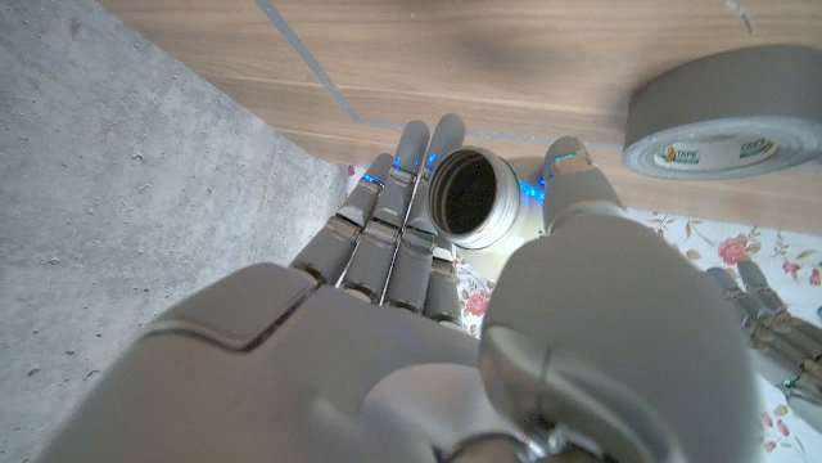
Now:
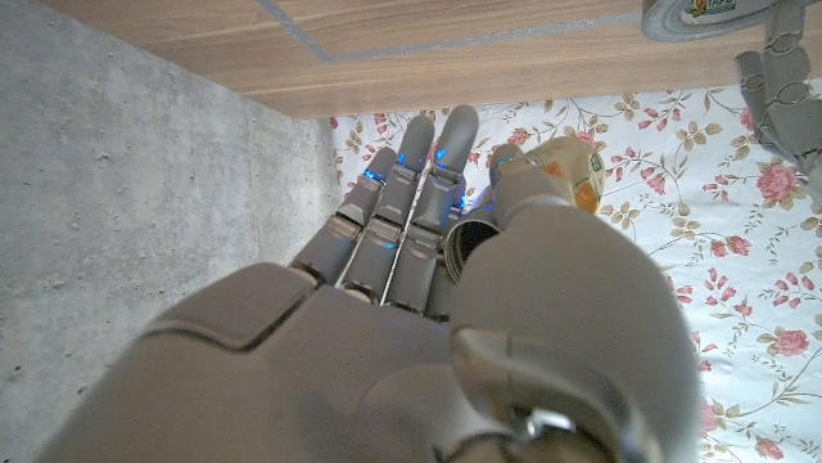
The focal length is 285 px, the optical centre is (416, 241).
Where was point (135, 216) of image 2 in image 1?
[147, 213]
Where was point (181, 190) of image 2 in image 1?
[196, 200]
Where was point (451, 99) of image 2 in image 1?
hidden
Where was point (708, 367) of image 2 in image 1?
out of view
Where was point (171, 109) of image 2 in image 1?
[210, 129]
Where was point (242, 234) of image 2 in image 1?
[239, 252]
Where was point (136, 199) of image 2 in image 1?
[153, 199]
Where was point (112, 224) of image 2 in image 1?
[124, 216]
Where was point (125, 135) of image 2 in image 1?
[163, 142]
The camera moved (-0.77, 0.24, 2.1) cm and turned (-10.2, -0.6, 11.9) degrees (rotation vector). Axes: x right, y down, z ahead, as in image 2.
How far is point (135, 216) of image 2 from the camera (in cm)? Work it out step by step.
Match in image 1: (147, 213)
Lens distortion: small
Corrected for the turn = (147, 213) rotated by (10.2, 0.6, -11.9) degrees = (143, 218)
Disparity in x = 143 − 135 = 8 px, too small to triangulate
Depth by eye ≈ 37.4 cm
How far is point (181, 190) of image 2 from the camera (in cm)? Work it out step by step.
Match in image 1: (196, 200)
Lens distortion: small
Corrected for the turn = (196, 200) rotated by (10.2, 0.6, -11.9) degrees = (186, 195)
Disparity in x = 186 − 181 = 5 px, too small to triangulate
Depth by eye ≈ 43.1 cm
